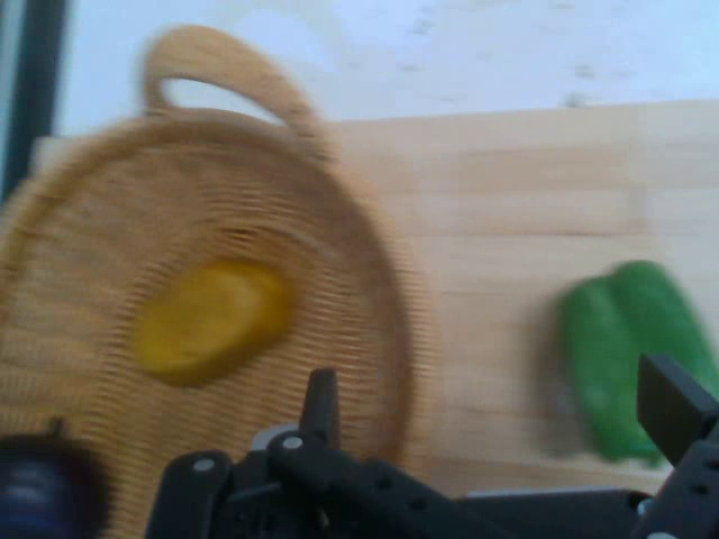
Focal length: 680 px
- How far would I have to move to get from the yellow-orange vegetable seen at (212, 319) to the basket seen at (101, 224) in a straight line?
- about 11.1 cm
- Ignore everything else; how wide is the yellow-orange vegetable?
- about 6.1 cm
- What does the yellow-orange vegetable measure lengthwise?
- about 8.8 cm
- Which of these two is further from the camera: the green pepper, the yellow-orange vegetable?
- the yellow-orange vegetable
